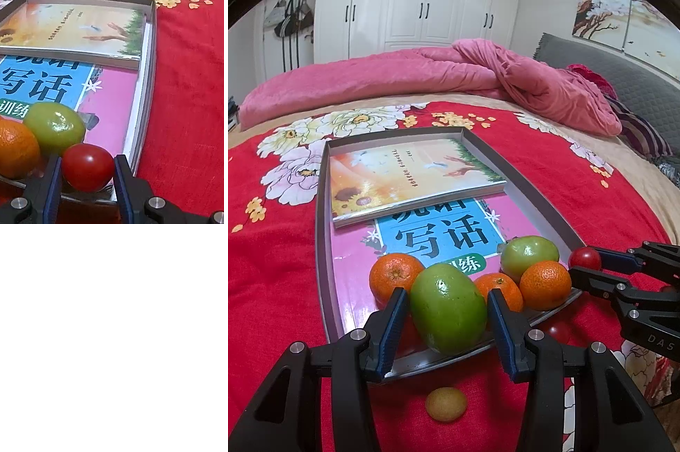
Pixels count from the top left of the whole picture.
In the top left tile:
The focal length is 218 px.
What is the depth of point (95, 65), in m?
0.23
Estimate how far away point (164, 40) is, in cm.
26.3
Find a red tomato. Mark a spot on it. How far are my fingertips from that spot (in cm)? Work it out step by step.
Where the fingertips would meet: pixel (90, 165), depth: about 12.9 cm
Red tomato: pixel (88, 167), depth: about 10.5 cm
Ahead = object depth - fingertip depth = 10.5 - 12.9 = -2.4 cm
Right of the fingertips: about -0.1 cm
Down from the fingertips: about -0.6 cm
Total distance = sqrt(ahead^2 + right^2 + down^2) = sqrt((-2.4)^2 + (-0.1)^2 + (-0.6)^2) = 2.5 cm
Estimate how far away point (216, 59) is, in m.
0.23
